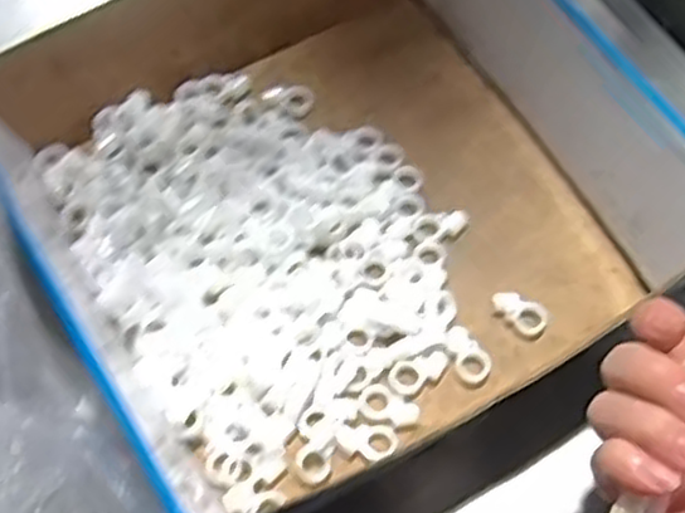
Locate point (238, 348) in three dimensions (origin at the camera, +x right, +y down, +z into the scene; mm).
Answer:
(-52, 46, 440)

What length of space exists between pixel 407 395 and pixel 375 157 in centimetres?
14.7

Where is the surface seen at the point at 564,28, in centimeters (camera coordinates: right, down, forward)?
(12.0, -12.2, 47.4)

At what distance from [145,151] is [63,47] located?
69 mm

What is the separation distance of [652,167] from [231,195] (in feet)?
0.727

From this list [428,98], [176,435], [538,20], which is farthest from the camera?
[428,98]

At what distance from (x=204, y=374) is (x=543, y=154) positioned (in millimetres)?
233

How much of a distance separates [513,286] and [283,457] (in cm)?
15.1

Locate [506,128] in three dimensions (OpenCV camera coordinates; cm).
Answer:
(9.7, -7.5, 51.9)

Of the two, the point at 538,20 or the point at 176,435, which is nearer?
the point at 176,435

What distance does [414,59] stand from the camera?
55.9cm

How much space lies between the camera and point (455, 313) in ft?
1.499

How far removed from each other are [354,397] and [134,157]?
19.5cm

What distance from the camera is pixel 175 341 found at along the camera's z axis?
0.440 metres

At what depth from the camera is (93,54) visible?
0.502 meters

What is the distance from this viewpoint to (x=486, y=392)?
44.0 cm

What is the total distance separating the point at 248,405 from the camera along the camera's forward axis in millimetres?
431

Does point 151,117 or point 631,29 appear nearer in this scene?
point 151,117

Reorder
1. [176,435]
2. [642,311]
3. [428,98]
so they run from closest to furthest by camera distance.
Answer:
[642,311]
[176,435]
[428,98]

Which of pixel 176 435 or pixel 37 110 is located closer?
pixel 176 435

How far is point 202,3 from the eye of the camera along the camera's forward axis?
515mm

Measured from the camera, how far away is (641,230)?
0.461 m

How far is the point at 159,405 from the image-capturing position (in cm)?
42.8
